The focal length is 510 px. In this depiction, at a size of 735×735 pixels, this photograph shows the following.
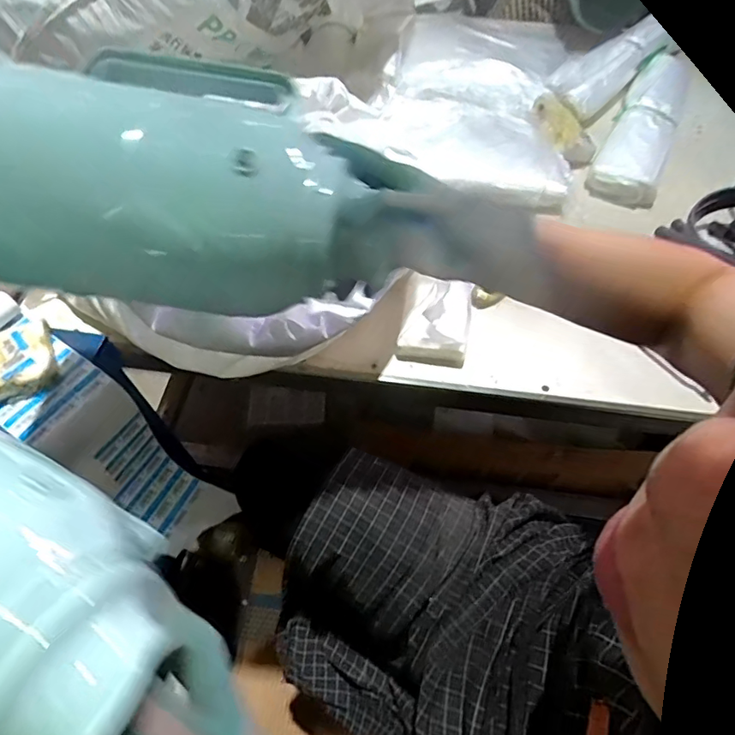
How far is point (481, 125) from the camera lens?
90.1 cm

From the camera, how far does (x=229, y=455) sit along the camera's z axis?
112.9 cm

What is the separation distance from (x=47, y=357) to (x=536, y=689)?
598 mm

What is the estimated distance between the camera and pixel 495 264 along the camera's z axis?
1.318 feet

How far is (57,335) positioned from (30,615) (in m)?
0.476

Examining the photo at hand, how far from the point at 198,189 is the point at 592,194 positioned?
717mm

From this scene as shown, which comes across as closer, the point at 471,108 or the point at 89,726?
the point at 89,726

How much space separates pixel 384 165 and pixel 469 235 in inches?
3.22

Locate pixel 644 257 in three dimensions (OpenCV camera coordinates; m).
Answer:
(0.231, -0.092, 0.428)

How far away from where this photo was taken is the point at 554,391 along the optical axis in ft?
2.153

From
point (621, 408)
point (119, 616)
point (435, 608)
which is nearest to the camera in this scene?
point (119, 616)

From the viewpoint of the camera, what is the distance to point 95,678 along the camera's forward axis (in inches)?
9.09

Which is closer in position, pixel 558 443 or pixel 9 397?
pixel 9 397

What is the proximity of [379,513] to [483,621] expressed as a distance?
5.68 inches

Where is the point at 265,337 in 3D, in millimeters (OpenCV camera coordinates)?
(-101, -30, 511)

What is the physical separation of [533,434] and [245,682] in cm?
63.7

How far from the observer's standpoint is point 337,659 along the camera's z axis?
2.180 ft

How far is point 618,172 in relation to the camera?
820 millimetres

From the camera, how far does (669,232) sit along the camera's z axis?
2.322 ft

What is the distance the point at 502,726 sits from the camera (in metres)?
0.434

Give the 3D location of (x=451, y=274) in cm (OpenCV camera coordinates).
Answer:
(6.8, -7.5, 41.6)

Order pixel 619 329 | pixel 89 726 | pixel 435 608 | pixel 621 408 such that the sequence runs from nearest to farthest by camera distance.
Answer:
pixel 89 726 → pixel 619 329 → pixel 435 608 → pixel 621 408

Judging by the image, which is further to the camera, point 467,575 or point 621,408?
point 621,408
